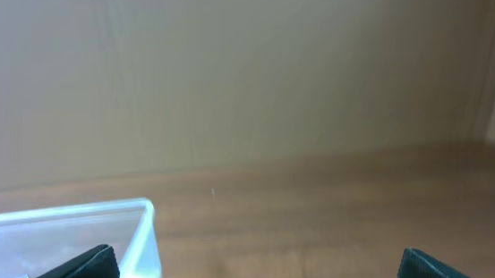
How far to the left or right of where the gripper is pointing is the container located at (29,240)? 27.6 centimetres left.
If we only count the gripper's forward direction, how far is the container located at (29,240) from the fingertips? 19.7 centimetres.
